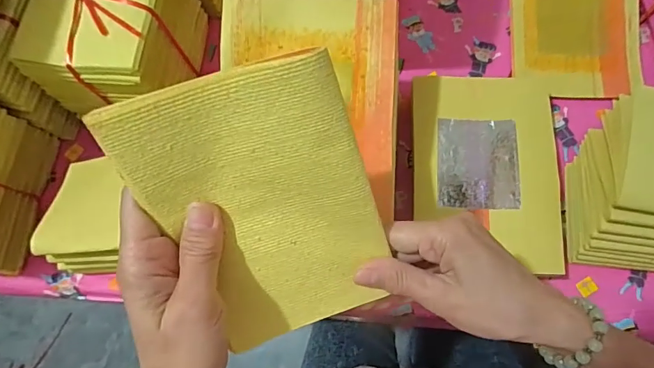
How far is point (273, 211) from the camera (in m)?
0.231
